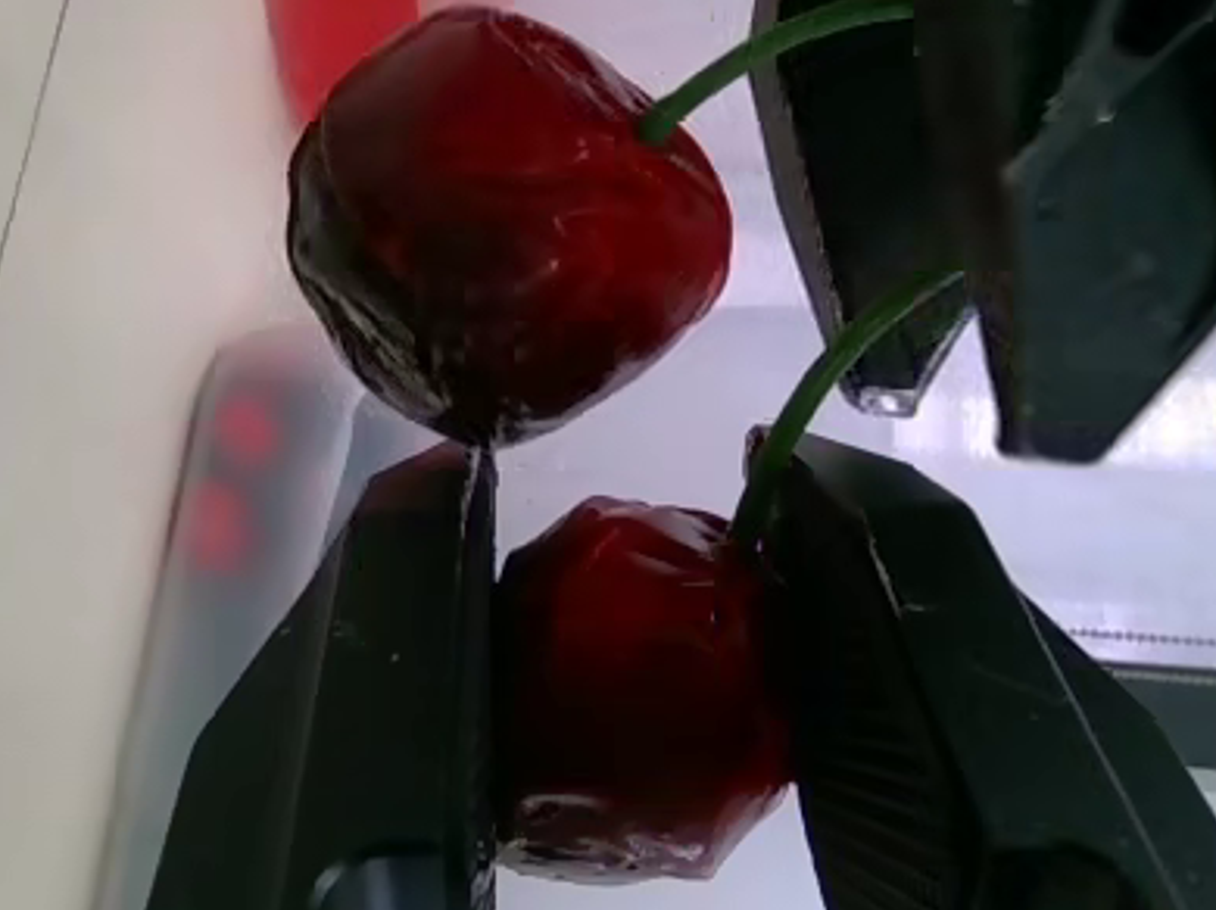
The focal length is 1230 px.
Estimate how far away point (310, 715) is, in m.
0.06
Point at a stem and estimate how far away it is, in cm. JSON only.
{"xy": [662, 123], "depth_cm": 8.7}
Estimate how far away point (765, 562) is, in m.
0.09
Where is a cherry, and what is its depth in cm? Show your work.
Location: (643, 743)
Edge pixels: (634, 501), (646, 878)
Size in pixels = √((646 - 634)² + (878 - 501)²) = 377 px
Physical size ≈ 2.6 cm
Depth = focal length × physical size / size in pixels = 1230 × 2.6 / 377 = 8.5 cm
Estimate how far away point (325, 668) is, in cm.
6.7
